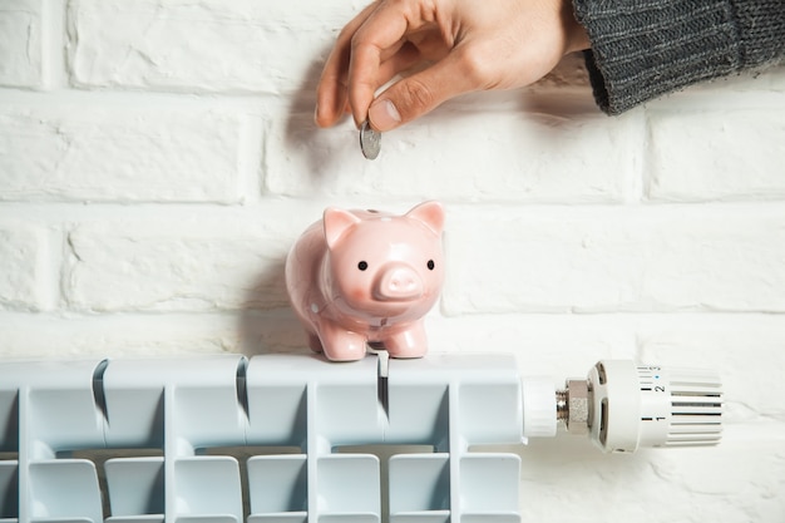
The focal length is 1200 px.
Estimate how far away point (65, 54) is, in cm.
75.1
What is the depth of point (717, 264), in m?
0.769
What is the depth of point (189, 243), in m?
0.758
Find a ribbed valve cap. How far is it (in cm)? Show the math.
Location: (653, 406)
Endpoints: (592, 403), (721, 409)
Size in pixels = √((721 - 592)² + (409 - 403)²) = 129 px
Real size ≈ 7.5 cm
Depth = focal length · real size / size in pixels = 1200 · 7.5 / 129 = 69.8 cm
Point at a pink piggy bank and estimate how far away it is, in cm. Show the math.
Location: (368, 280)
Endpoints: (306, 330), (443, 218)
Size in pixels = √((443 - 306)² + (330 - 218)²) = 177 px
Real size ≈ 9.7 cm
Depth = focal length · real size / size in pixels = 1200 · 9.7 / 177 = 65.8 cm
